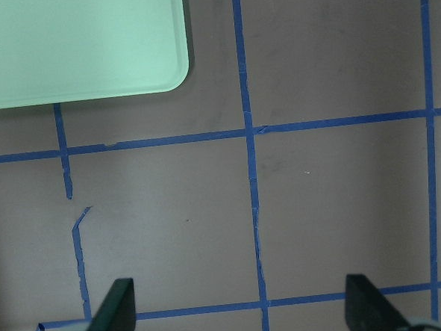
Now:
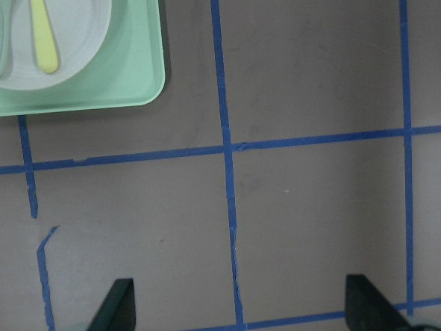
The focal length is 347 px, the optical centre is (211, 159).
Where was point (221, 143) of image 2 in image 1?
[243, 127]
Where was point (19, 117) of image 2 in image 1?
[54, 105]
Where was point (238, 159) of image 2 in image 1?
[259, 142]
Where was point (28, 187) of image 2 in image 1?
[64, 170]
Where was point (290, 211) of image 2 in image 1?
[311, 193]
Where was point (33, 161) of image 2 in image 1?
[68, 146]
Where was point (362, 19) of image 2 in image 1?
[382, 1]
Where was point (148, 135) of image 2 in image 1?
[173, 120]
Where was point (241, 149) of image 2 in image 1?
[262, 132]
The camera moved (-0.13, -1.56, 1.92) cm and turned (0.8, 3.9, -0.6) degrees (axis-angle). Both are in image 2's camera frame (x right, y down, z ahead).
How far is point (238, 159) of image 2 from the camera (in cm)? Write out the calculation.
Same point in image 1: (259, 142)
Lens distortion: small
With the camera's turn undone = (259, 142) rotated by (-0.8, -3.9, 0.6) degrees = (235, 147)
Shift in y = 147 - 159 = -12 px
Pixels from centre = 147 - 159 = -12 px
Depth = (focal length * move down - pixels from centre * move ahead) / shift = (347 * (-1.56) - (-12) * 1.92) / (-12) = (-541.32 - (-23.04)) / (-12) = -518.28 / (-12) = 43.2 cm
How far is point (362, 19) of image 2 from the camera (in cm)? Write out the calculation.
Same point in image 1: (382, 1)
Lens distortion: small
With the camera's turn undone = (382, 1) rotated by (-0.8, -3.9, 0.6) degrees = (354, 13)
Shift in x = 354 - 362 = -8 px, too small to triangulate
Depth by eye ~ 43.0 cm
